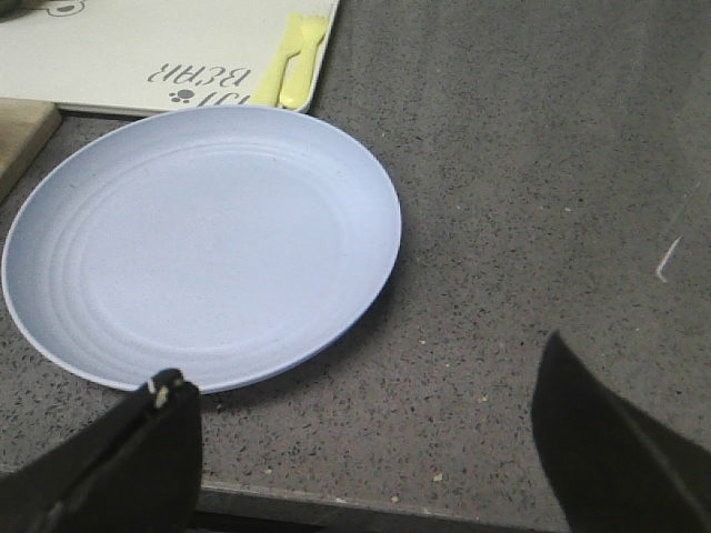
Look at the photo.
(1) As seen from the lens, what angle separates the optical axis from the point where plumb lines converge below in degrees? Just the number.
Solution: 39
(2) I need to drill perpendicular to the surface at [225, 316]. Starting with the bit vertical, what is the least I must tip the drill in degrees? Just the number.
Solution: 1
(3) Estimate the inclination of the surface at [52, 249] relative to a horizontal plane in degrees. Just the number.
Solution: 39
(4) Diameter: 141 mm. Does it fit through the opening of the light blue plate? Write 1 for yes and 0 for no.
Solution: 1
